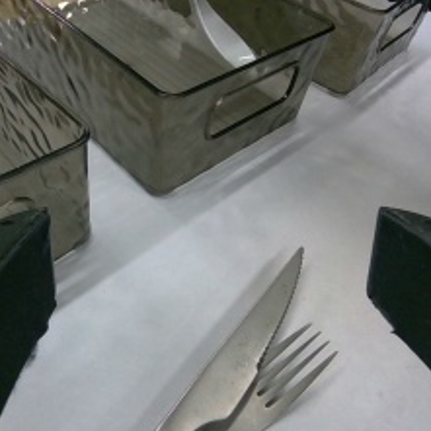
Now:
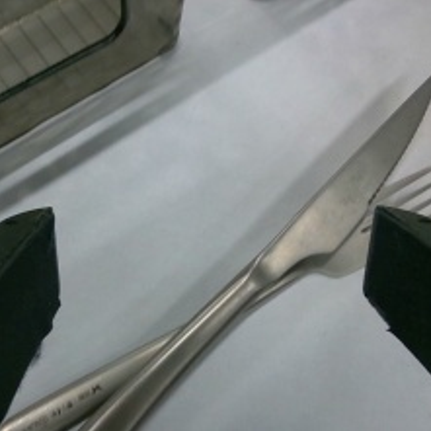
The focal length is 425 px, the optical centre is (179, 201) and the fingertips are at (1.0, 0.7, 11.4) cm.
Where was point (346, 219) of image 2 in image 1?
[236, 384]
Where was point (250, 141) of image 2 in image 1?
[154, 317]
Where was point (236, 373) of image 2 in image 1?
out of view
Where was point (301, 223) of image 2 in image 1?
[194, 392]
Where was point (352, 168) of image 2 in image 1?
[238, 336]
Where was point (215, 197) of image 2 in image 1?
[121, 373]
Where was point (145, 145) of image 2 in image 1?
[58, 328]
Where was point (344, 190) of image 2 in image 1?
[232, 356]
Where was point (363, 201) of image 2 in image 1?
[252, 365]
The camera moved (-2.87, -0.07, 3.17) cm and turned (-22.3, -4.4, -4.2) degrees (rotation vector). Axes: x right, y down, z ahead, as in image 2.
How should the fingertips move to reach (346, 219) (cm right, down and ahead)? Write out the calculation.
In image 1: (236, 384)
Lens distortion: small
With the camera's turn undone = (236, 384) rotated by (22.3, 4.4, 4.2) degrees = (257, 214)
Shift in x = 257 - 346 = -89 px
Pixels from centre = 257 - 179 = 78 px
Depth = (focal length * move right - pixels from centre * move ahead) / shift = (425 * (-2.87) - 78 * 3.17) / (-89) = (-1219.75 - 247.26) / (-89) = -1467.01 / (-89) = 16.5 cm
Right of the camera = (x - centre x) * depth / focal length = (346 - 179) * 16.5 / 425 = 6.5 cm
Down from the camera = (y - centre y) * depth / focal length = (219 - 201) * 16.5 / 425 = 0.7 cm
From the fingertips = (right, down, depth) - fingertips = (6.5, 0.7, 16.5) - (1.0, 0.7, 11.4) = (5.5, 0.0, 5.1) cm
Between the fingers? no
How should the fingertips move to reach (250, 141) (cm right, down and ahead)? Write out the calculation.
In image 1: (154, 317)
Lens distortion: small
With the camera's turn undone = (154, 317) rotated by (22.3, 4.4, 4.2) degrees = (185, 148)
Shift in x = 185 - 250 = -65 px
Pixels from centre = 185 - 179 = 6 px
Depth = (focal length * move right - pixels from centre * move ahead) / shift = (425 * (-2.87) - 6 * 3.17) / (-65) = (-1219.75 - 19.02) / (-65) = -1238.77 / (-65) = 19.1 cm
Right of the camera = (x - centre x) * depth / focal length = (250 - 179) * 19.1 / 425 = 3.2 cm
Down from the camera = (y - centre y) * depth / focal length = (141 - 201) * 19.1 / 425 = -2.7 cm
From the fingertips = (right, down, depth) - fingertips = (3.2, -2.7, 19.1) - (1.0, 0.7, 11.4) = (2.2, -3.4, 7.7) cm
Between the fingers? no
